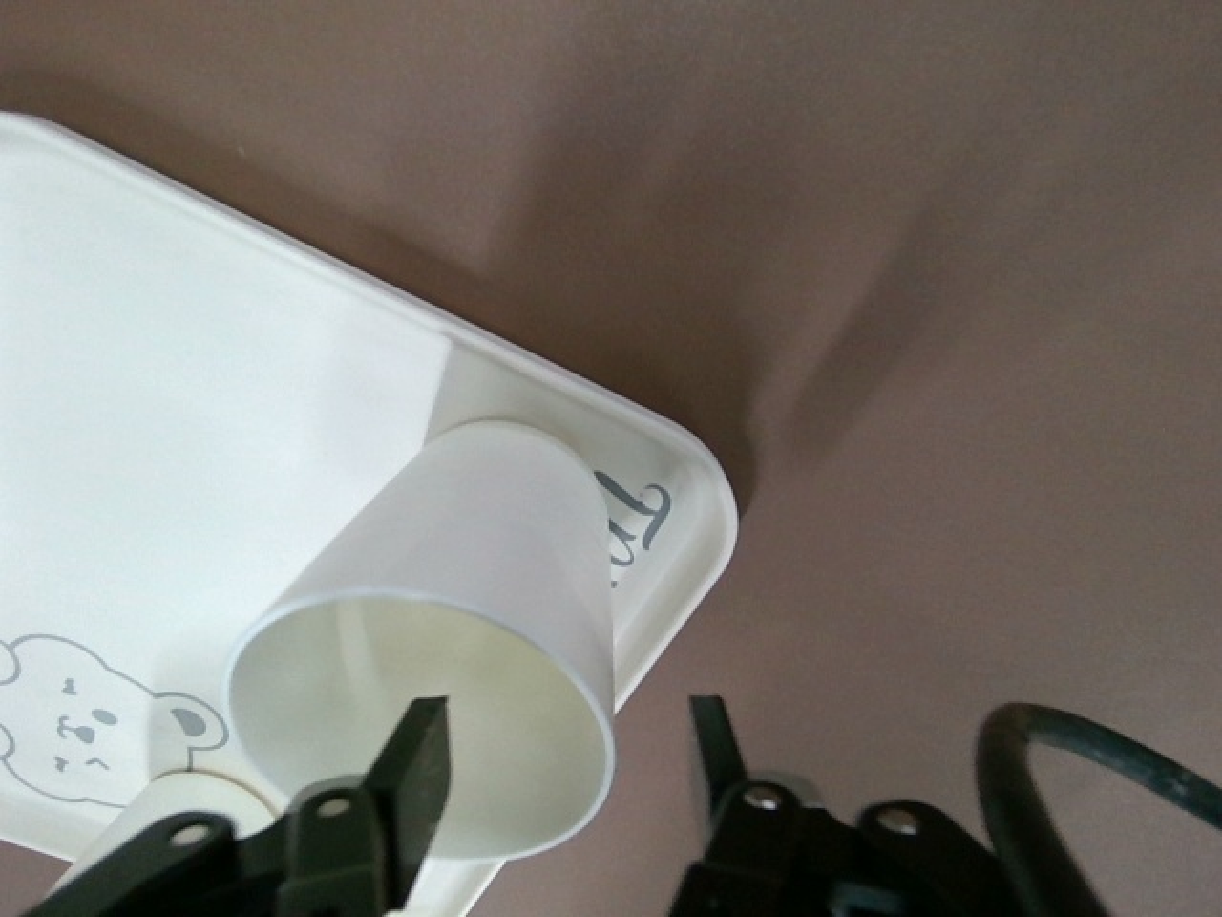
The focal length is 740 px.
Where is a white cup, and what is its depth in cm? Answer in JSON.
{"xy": [464, 587], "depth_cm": 12.3}
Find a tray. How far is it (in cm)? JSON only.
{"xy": [214, 386], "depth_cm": 20.0}
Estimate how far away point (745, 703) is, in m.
0.246
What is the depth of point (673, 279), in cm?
17.8
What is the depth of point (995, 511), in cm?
20.0
